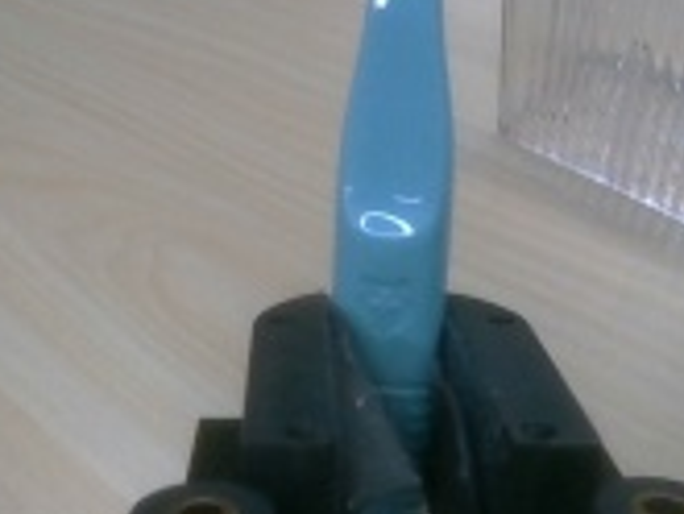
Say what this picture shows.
A dark gripper holds a smooth, glossy blue handle-like object above a pale wood-grain surface.
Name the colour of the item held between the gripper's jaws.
The held item is blue.
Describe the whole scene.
A shiny blue handle-like object sticks up from between the dark jaws of a gripper at the bottom of the view. Behind it is a light surface with a wood-grain pattern. A clear, ribbed object that looks like plastic or glass is partly visible at the upper right.
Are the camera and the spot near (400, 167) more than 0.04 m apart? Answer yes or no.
yes
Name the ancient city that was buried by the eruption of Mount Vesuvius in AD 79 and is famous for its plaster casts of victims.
The city was Pompeii.
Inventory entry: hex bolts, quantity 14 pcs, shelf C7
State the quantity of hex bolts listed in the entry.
14 pcs
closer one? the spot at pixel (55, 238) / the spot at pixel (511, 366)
the spot at pixel (511, 366)
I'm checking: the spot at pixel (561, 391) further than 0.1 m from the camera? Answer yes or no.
no
